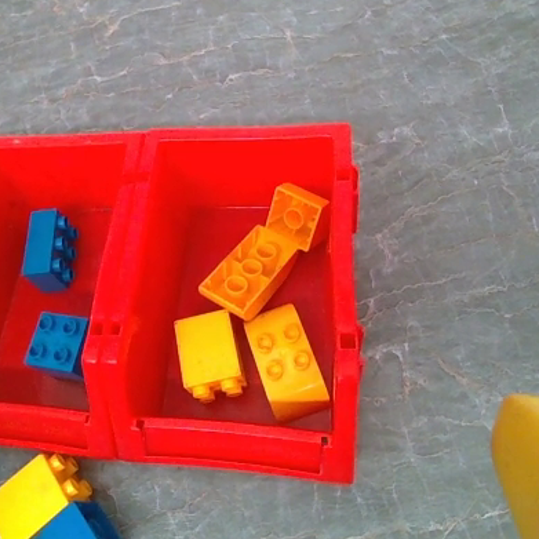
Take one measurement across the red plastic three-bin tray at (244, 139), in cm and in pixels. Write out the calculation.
Physical span ≈ 18.3 cm
Opposite edges: (68, 135), (68, 452)
Span in the image = 452 - 135 = 317 px
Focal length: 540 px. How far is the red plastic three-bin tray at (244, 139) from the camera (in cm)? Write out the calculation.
Distance = focal length · physical span / span in the image = 540 · 18.3 / 317 = 31.2 cm
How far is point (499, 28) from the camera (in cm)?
41.0
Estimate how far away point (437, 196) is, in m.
0.353
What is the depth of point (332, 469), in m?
0.254
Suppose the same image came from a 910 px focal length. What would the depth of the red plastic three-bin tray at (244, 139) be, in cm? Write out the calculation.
Distance = focal length · physical span / span in the image = 910 · 18.3 / 317 = 52.5 cm
